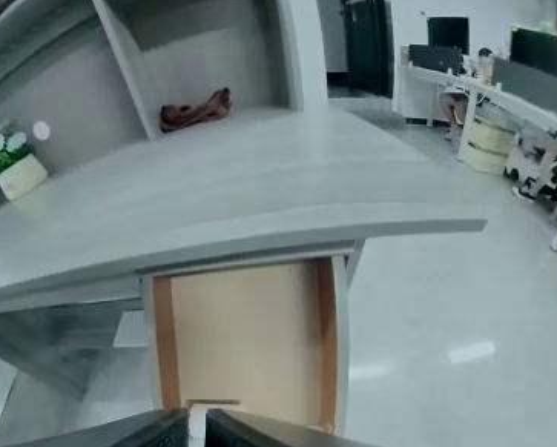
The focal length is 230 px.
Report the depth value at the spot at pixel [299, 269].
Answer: 10.3in
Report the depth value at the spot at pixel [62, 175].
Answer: 14.6in
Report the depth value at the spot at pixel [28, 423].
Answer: 11.3in
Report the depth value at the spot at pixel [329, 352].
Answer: 8.6in
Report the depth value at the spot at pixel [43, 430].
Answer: 12.9in
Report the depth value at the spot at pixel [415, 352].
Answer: 18.4in
